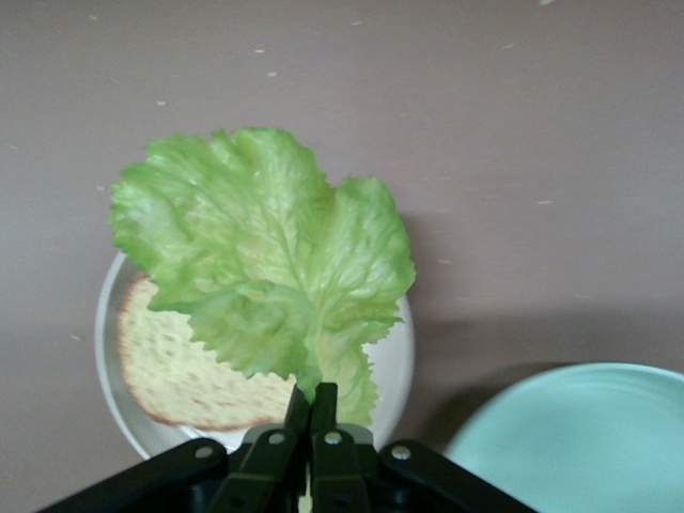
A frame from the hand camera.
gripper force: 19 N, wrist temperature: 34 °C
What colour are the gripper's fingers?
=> Mostly black
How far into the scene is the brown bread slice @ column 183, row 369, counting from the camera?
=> 244 millimetres.
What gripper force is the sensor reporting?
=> The gripper force is 19 N.
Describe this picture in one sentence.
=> A black gripper holds a lettuce leaf over a pale plate with a slice of bread on it, with another plate partly in view at the lower right.
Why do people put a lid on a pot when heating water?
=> A lid keeps the heat in, so the water boils faster.
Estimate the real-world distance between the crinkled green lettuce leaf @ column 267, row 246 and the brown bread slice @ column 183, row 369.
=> 143 millimetres.
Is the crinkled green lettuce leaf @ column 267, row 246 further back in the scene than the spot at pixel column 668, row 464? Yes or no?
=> No.
